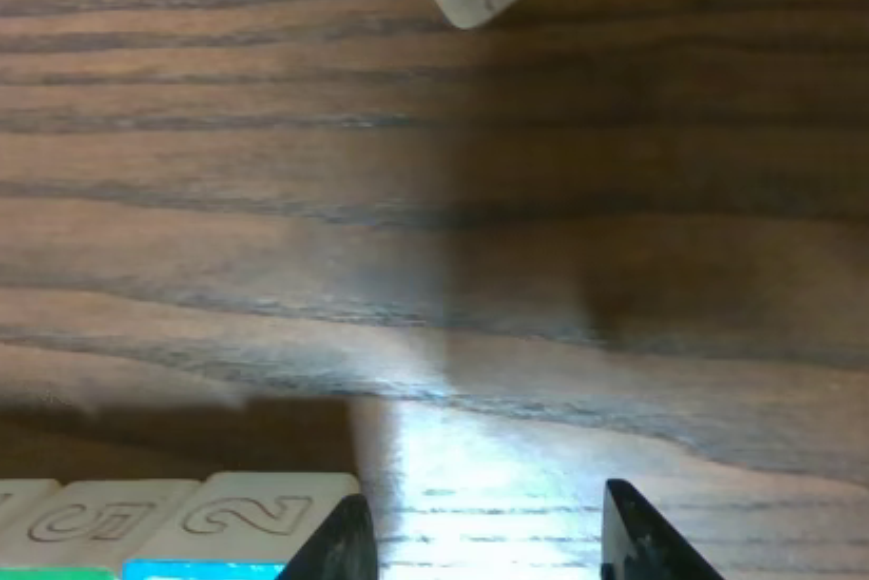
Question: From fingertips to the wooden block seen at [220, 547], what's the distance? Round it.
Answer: 4 centimetres

